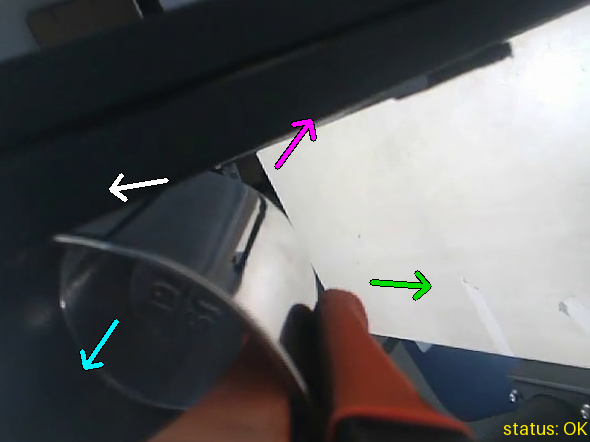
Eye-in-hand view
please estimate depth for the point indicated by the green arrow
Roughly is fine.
0.52 m.
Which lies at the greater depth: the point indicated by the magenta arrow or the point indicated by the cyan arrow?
The point indicated by the cyan arrow.
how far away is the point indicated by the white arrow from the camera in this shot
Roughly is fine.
0.07 m.
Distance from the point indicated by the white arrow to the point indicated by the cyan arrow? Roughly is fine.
0.08 m.
